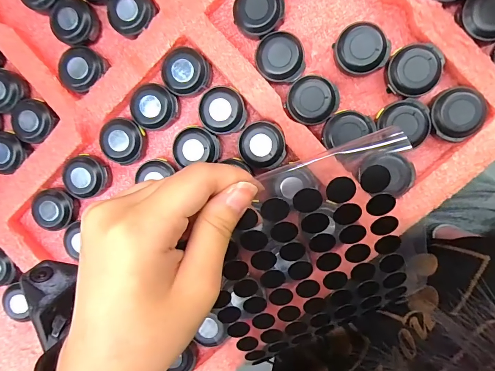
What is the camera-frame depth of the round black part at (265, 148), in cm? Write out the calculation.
Opposite edges: (262, 120), (262, 169)
Physical size across the view: about 3.0 cm
Size in pixels = 169 - 120 = 49 px
Focal length: about 330 px
Depth = focal length * physical size / size in pixels = 330 * 3.0 / 49 = 20.2 cm
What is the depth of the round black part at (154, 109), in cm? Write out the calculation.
Opposite edges: (129, 106), (178, 106)
Physical size across the view: about 3.1 cm
Size in pixels = 178 - 129 = 49 px
Depth = focal length * physical size / size in pixels = 330 * 3.1 / 49 = 20.9 cm
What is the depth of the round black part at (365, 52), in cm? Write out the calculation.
Opposite edges: (332, 48), (390, 48)
Physical size across the view: about 3.4 cm
Size in pixels = 390 - 332 = 58 px
Depth = focal length * physical size / size in pixels = 330 * 3.4 / 58 = 19.3 cm
